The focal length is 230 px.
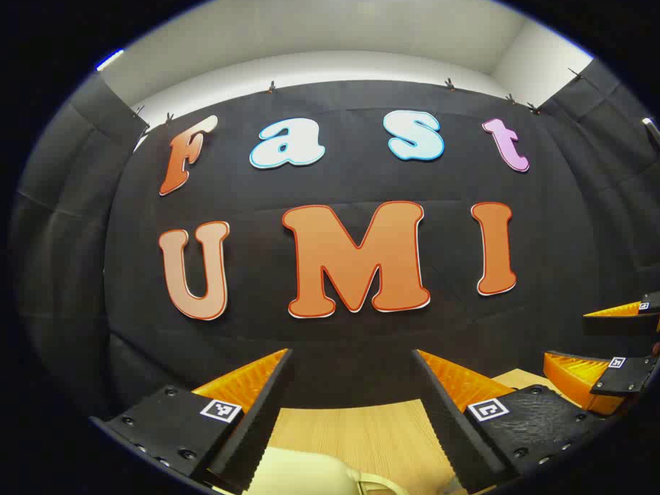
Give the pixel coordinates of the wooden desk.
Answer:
[359, 436]

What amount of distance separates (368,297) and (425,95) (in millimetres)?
846

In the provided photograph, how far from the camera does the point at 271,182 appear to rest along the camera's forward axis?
24.57 inches

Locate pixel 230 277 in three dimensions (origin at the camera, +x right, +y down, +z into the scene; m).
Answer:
(-0.287, 0.095, 0.609)

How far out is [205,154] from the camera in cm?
65.0

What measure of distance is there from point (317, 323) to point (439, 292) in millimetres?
354

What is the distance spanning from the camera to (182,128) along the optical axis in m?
0.68

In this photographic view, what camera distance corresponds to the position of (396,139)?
2.059ft

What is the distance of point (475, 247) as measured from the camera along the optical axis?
0.58 m

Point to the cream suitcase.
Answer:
(301,483)

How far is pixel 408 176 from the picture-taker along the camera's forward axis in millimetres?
611

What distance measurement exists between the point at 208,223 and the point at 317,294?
15.76 inches

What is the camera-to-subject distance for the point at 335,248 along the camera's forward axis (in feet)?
1.96

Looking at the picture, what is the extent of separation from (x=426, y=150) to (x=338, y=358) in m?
0.76

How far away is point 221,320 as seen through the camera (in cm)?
60.5

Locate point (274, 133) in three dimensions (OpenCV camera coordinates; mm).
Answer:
(-186, -416, 643)
